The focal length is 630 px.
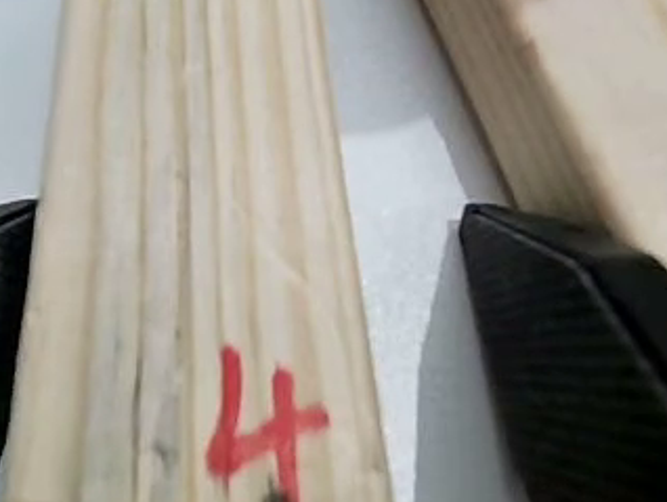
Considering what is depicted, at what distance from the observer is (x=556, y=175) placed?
0.095m

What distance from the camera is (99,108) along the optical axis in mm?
80

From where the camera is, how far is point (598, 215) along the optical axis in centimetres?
8.9

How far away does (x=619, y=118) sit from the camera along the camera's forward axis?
9.3 centimetres

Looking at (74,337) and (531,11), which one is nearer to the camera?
(74,337)

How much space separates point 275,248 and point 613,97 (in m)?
0.054

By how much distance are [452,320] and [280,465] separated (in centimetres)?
4.3

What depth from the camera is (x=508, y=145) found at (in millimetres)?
103

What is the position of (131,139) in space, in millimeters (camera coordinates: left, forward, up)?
(26, 79, 14)

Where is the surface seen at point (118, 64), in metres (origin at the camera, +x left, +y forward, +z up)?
(0.030, 0.083, 0.026)

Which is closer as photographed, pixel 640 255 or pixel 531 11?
pixel 640 255

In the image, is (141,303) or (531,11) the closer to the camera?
(141,303)

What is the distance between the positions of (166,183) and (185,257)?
0.41 inches

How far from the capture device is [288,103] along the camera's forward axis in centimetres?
8.4

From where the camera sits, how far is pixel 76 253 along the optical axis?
0.072 m

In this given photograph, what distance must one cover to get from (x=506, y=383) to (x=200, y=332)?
0.132 feet

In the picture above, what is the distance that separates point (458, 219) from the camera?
107 millimetres

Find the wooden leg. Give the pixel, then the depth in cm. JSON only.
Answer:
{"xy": [187, 164], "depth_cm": 7.9}
